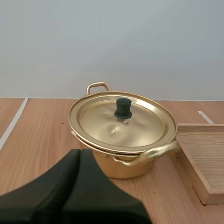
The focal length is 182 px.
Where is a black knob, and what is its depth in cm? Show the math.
Position in the image: (123, 107)
Opposite edges: (122, 118), (124, 97)
Size in the image = sqrt((124 - 122)**2 + (118 - 97)**2) = 21 px
Real size ~ 3.2 cm
Depth = focal length * real size / size in the image = 182 * 3.2 / 21 = 27.7 cm
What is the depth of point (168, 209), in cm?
23.7
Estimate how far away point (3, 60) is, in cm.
43.0
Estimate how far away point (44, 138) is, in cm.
35.0
